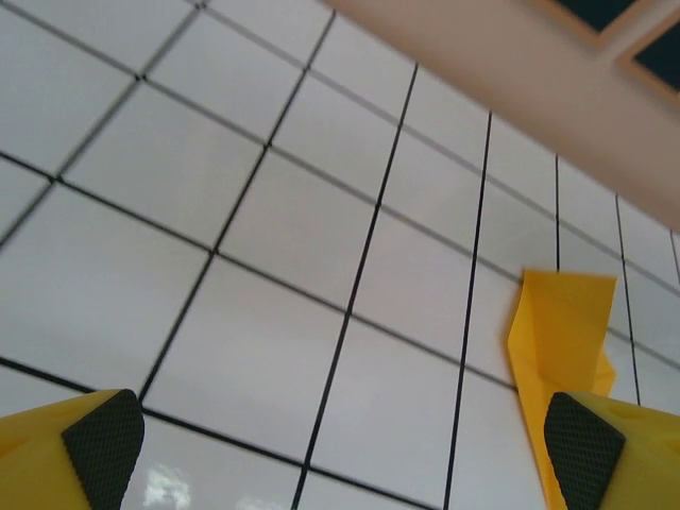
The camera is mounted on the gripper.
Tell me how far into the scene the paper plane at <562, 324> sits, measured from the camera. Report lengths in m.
The camera sees the paper plane at <562, 324> at a depth of 0.344 m.
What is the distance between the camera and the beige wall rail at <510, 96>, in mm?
The camera is separated from the beige wall rail at <510, 96> by 465 mm.
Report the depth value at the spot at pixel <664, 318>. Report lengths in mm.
The camera is separated from the spot at pixel <664, 318> by 457 mm.
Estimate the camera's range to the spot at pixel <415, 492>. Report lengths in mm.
The spot at pixel <415, 492> is at a depth of 263 mm.
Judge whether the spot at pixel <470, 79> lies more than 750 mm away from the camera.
no
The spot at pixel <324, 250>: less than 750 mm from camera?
yes
